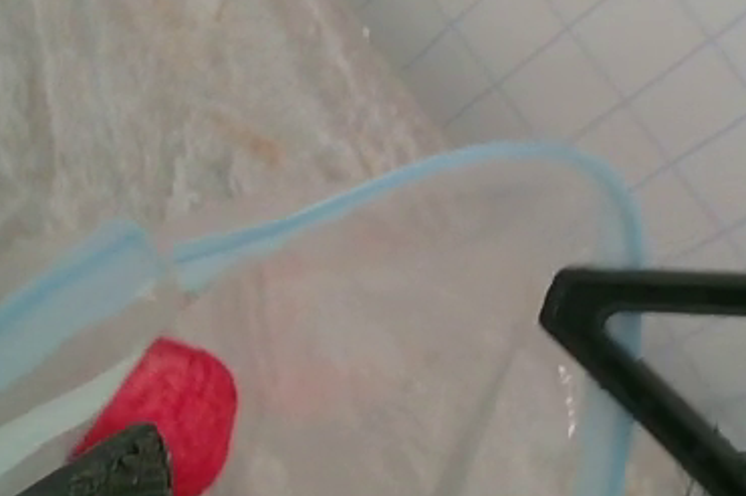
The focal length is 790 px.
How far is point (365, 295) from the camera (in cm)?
51.0
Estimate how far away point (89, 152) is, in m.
0.427
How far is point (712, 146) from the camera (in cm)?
63.3
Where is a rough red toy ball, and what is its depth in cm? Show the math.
Position in the image: (182, 390)
Endpoints: (118, 391), (229, 448)
Span in the image = sqrt((229 - 118)**2 + (448 - 391)**2) = 125 px
Real span ~ 5.1 cm
Depth = focal length * real span / span in the image = 790 * 5.1 / 125 = 32.2 cm
